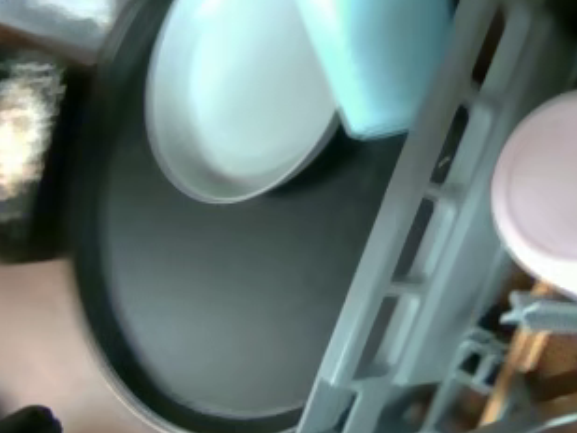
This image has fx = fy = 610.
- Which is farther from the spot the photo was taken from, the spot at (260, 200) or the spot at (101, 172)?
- The spot at (101, 172).
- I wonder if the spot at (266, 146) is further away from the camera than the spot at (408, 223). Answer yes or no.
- Yes.
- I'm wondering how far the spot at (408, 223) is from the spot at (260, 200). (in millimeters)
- Roughly 194mm.
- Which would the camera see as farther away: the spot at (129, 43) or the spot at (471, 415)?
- The spot at (129, 43).
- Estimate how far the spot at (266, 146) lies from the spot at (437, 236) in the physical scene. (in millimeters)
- Roughly 185mm.
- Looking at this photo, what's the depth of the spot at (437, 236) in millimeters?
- Roughly 238mm.
